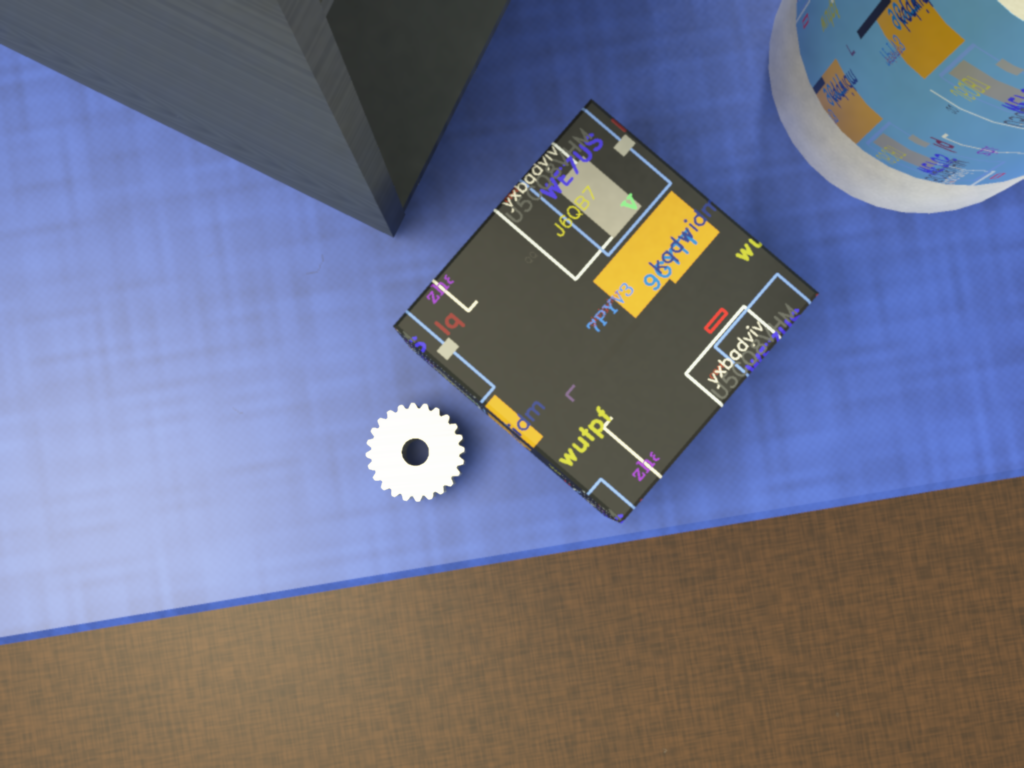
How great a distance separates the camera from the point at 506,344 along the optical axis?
344mm

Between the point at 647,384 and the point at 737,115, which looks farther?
the point at 737,115

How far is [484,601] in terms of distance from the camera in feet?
3.923

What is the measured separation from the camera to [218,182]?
1.344 ft

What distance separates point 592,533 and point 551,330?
0.257ft

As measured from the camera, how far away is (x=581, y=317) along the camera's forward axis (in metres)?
0.345

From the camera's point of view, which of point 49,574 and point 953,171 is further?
point 49,574

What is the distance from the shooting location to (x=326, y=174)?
1.148 feet

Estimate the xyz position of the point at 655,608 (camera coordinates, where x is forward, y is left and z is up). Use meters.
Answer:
(1.195, -0.104, -0.163)

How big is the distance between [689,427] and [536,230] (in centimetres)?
5.2

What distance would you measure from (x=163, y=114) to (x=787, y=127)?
0.497 feet

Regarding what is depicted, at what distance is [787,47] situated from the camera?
0.385 metres

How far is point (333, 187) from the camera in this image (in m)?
0.367

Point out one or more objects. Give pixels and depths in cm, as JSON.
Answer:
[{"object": "gear", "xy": [398, 442], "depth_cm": 38.7}]

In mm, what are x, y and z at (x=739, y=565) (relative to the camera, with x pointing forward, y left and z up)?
(1197, -165, -132)

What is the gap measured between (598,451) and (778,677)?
89.0 cm

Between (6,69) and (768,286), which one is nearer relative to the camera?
(768,286)

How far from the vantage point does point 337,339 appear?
16.05 inches
